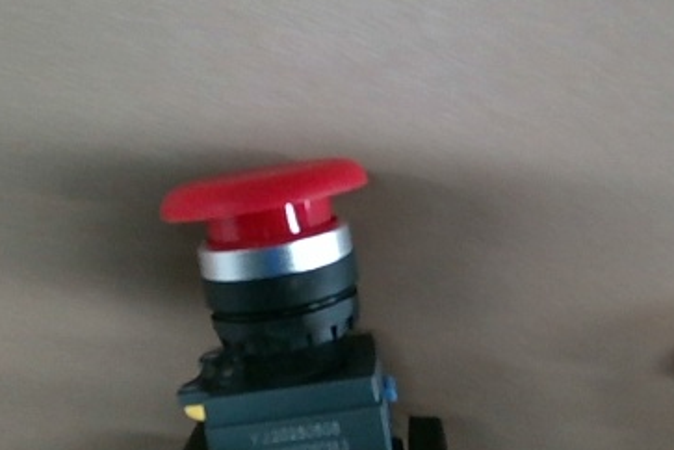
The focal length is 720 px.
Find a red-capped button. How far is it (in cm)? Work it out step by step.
Position in the image: (266, 205)
Edge pixels: (259, 170), (272, 243)
Apparent size = sqrt((272 - 259)**2 + (243 - 170)**2) = 74 px
Physical size ~ 1.4 cm
Distance from the camera = focal length * physical size / apparent size = 720 * 1.4 / 74 = 13.6 cm
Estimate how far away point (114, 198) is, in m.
0.151
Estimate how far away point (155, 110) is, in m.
0.149
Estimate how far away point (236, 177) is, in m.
0.138
